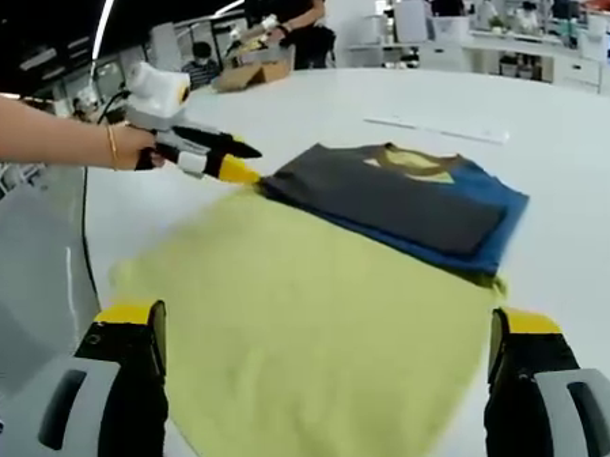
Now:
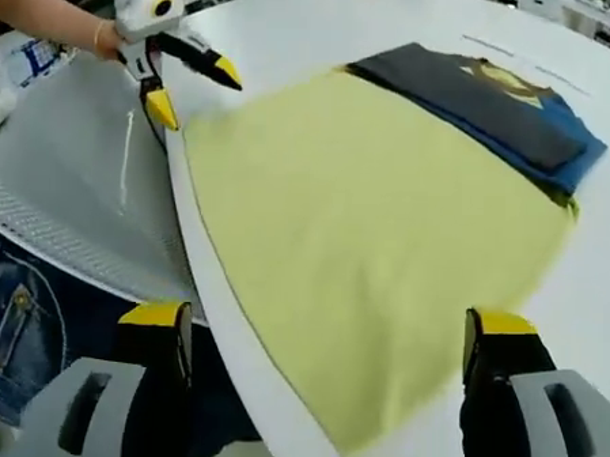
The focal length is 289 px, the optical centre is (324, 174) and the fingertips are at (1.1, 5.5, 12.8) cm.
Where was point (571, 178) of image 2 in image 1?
[493, 255]
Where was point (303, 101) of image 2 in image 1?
[213, 235]
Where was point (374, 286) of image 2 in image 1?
[308, 421]
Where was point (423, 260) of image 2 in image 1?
[350, 389]
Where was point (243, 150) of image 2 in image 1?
[164, 296]
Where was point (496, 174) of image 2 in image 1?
[413, 277]
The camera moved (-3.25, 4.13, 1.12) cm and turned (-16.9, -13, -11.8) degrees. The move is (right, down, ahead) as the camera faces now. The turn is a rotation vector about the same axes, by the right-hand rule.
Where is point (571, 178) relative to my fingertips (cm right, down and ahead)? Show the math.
Match in image 1: (493, 255)
Lens distortion: too large to triangulate
Estimated depth ≈ 18.9 cm
Right of the camera ≈ 22.2 cm
Down from the camera ≈ 0.4 cm
Offset = (right, down, depth) - fingertips = (22.2, 0.4, 18.9) - (1.1, 5.5, 12.8) = (21.1, -5.1, 6.1) cm
If I closed now, would that point be between the fingertips? no
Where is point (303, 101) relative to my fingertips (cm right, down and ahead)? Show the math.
Match in image 1: (213, 235)
Lens distortion: too large to triangulate
Estimated depth ≈ 34.4 cm
Right of the camera ≈ -2.5 cm
Down from the camera ≈ -9.0 cm
Offset = (right, down, depth) - fingertips = (-2.5, -9.0, 34.4) - (1.1, 5.5, 12.8) = (-3.6, -14.5, 21.6) cm
If I closed now, would that point be between the fingertips? no
